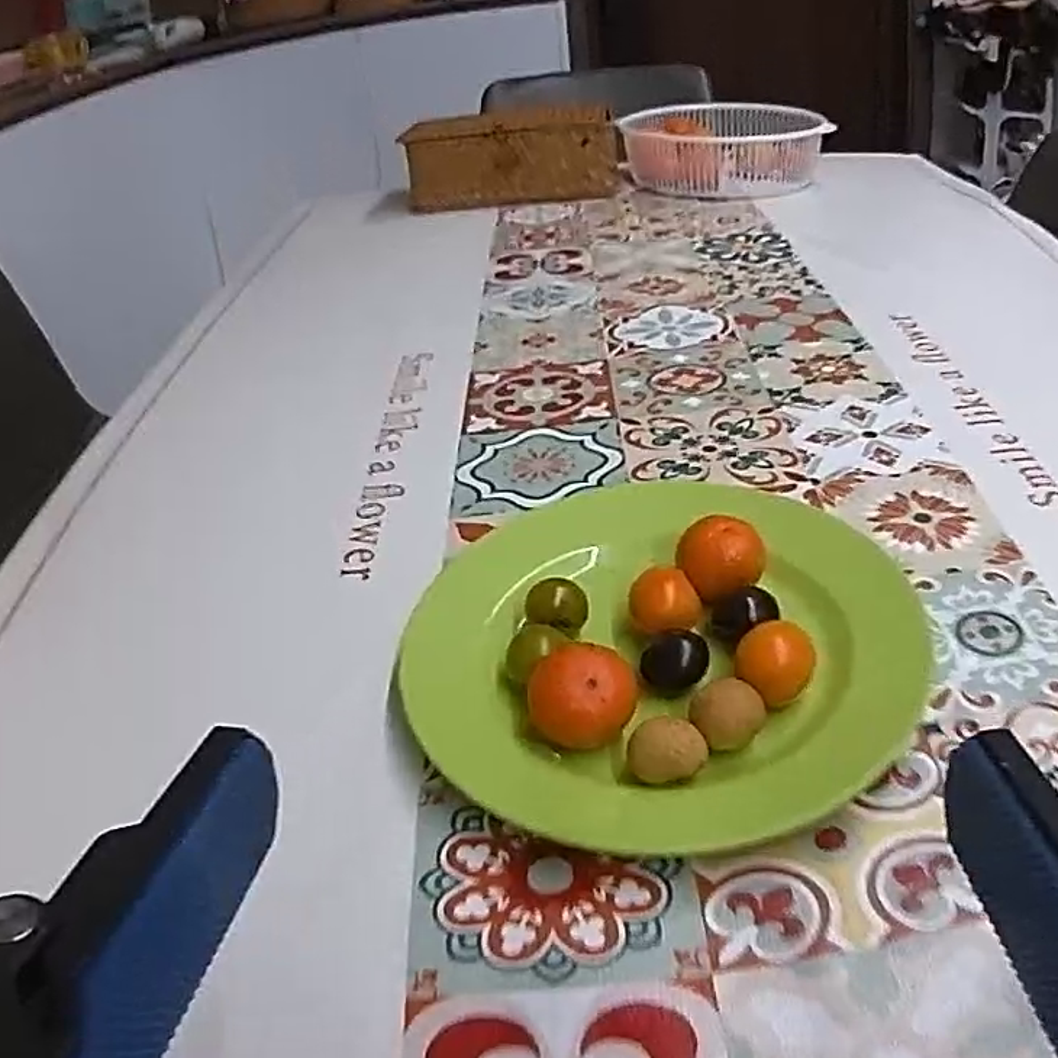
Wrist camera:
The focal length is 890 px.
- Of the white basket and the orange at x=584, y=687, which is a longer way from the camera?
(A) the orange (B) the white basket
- B
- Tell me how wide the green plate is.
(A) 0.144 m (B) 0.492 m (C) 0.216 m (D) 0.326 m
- C
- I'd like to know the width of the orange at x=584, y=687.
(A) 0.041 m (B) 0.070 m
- A
